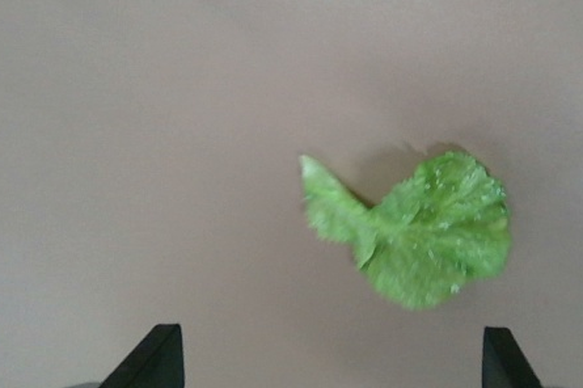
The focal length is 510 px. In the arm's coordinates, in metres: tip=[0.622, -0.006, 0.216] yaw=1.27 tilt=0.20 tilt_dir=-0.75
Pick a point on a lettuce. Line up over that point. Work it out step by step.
Lettuce: pixel (419, 230)
Where the gripper would land: (376, 167)
Offset right in the picture ≈ 0.033 m
Offset up in the picture ≈ -0.044 m
Picture right, in the arm's axes = (cos(yaw), sin(yaw)) = (cos(1.27), sin(1.27)) = (0.296, 0.955)
Picture up, in the arm's axes = (-sin(yaw), cos(yaw)) = (-0.955, 0.296)
Move = offset right × picture right + offset up × picture up = 0.033 × (0.296, 0.955) + (-0.044) × (-0.955, 0.296) = (0.052, 0.018) m
Goal = tip + move = (0.622, -0.006) + (0.052, 0.018) = (0.674, 0.012) m
Length of the move = √(0.052² + 0.018²) = 0.055 m
Lined up to begin with (within 0.02 m)? 0.055 ≥ 0.02, so no
